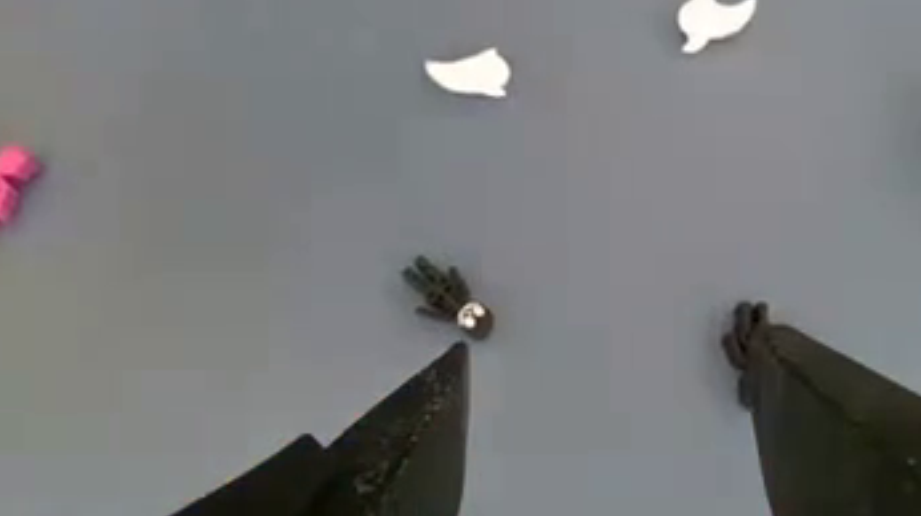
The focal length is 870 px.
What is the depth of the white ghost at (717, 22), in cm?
34.5
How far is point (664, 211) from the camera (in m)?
0.31
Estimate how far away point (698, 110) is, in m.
0.33
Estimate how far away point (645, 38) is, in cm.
33.7
